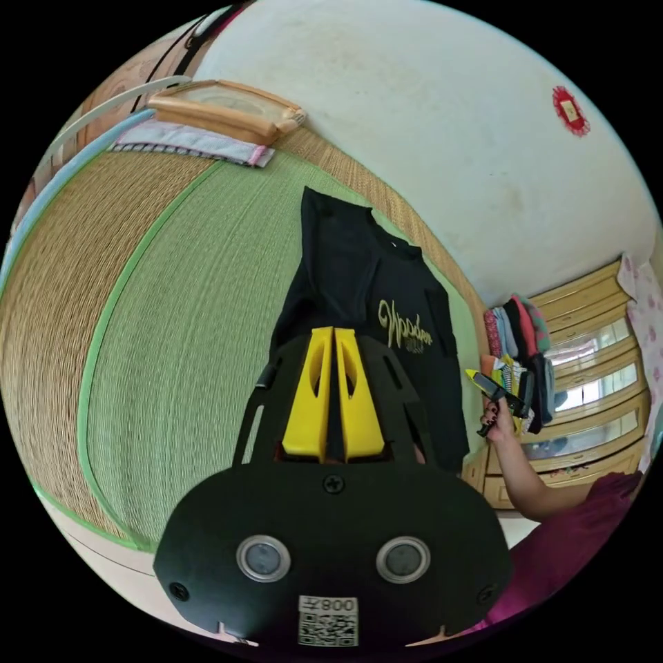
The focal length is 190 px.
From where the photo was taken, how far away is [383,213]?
0.55 meters

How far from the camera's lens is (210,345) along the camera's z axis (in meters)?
0.19

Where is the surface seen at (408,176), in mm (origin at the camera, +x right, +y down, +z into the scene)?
(311, -685, 621)

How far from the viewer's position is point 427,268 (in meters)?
0.60

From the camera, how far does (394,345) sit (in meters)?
0.38

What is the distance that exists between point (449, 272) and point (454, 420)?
712mm

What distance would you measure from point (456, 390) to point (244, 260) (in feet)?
2.04

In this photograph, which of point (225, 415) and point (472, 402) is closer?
point (225, 415)

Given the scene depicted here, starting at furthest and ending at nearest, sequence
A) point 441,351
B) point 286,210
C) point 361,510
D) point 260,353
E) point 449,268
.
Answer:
point 449,268, point 441,351, point 286,210, point 260,353, point 361,510

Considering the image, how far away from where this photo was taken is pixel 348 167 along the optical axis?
50.6cm

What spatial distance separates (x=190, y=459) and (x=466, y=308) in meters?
1.15

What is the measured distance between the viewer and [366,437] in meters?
0.07

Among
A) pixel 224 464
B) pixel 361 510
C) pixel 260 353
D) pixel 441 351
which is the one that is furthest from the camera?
pixel 441 351

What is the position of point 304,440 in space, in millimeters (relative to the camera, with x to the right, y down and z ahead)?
(-11, 36, 63)

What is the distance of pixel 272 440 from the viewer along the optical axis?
62mm

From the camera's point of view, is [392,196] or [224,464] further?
[392,196]

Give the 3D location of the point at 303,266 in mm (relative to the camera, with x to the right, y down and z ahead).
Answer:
(-50, -112, 292)

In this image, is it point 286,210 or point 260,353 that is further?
point 286,210

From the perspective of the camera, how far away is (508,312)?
103.0 centimetres

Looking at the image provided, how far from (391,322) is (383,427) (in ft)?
1.14

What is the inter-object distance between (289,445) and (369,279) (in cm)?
36.8

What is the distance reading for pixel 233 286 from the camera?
0.22m

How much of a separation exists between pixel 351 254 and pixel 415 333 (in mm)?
235
